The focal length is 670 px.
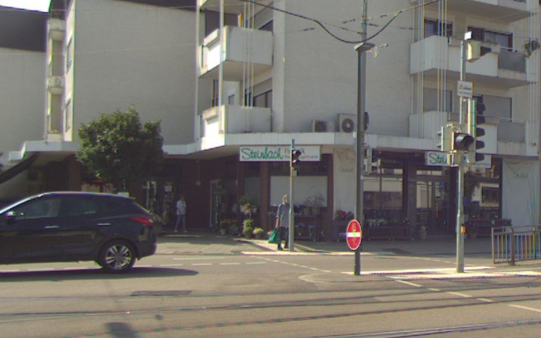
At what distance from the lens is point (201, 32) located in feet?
94.0

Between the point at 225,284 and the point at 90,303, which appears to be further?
the point at 225,284

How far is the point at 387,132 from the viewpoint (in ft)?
83.9

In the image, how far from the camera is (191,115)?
109 feet

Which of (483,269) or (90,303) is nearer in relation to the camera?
(90,303)

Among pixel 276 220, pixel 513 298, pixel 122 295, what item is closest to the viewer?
pixel 513 298

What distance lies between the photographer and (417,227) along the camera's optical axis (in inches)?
999

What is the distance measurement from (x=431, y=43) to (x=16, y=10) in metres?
29.1

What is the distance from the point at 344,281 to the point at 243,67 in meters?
14.2

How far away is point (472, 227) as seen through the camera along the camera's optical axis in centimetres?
2586

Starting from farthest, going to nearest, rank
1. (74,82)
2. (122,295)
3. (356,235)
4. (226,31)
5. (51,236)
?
1. (74,82)
2. (226,31)
3. (51,236)
4. (356,235)
5. (122,295)

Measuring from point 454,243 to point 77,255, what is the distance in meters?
13.1

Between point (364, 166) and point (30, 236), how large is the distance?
10665mm

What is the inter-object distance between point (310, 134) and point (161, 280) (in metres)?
11.4

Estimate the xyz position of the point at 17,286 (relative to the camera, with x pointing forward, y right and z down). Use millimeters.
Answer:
(12445, -4217, 1948)

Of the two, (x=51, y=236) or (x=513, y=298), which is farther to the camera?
(x=51, y=236)

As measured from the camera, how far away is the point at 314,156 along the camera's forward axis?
2313 cm

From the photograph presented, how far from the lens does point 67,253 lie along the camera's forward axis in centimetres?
1480

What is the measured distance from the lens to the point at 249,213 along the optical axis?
26898 millimetres

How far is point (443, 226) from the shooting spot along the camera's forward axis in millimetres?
26912

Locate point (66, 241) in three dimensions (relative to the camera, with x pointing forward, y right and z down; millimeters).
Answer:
(14757, -4062, 1442)

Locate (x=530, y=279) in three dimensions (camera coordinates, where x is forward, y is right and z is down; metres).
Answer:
(12.04, 4.93, 2.04)

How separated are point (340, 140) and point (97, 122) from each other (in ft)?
33.0
